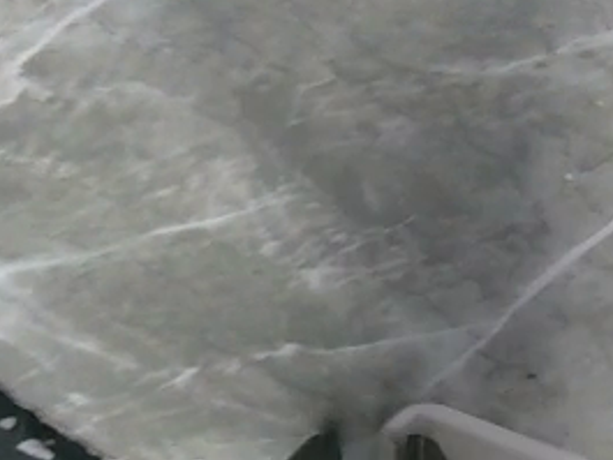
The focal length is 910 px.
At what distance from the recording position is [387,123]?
0.117 meters

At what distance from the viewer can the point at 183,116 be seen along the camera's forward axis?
118mm

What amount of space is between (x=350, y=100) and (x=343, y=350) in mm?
40

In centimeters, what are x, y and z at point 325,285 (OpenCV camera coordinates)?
(0.3, 0.8, 13.1)

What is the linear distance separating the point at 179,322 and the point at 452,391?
4.3cm

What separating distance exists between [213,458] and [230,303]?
0.106 ft

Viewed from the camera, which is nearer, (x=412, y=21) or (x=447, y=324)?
(x=412, y=21)

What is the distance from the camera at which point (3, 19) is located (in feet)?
0.372

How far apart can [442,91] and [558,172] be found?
19 millimetres

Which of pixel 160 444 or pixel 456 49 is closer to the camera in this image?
pixel 456 49

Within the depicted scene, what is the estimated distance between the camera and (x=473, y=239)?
0.125 meters

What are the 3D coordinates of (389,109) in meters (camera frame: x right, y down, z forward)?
(0.011, -0.015, 0.116)

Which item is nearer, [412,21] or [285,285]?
[412,21]

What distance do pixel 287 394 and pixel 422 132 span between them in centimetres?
4.9

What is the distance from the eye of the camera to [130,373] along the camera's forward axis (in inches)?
5.56

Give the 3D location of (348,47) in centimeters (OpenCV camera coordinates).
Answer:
(0.5, -2.2, 11.2)

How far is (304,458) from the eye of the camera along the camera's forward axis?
0.423 feet

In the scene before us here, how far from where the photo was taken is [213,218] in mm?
126

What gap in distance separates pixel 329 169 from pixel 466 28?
0.025 meters

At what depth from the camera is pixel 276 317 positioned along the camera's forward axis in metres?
0.134

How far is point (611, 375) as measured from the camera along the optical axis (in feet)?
0.449
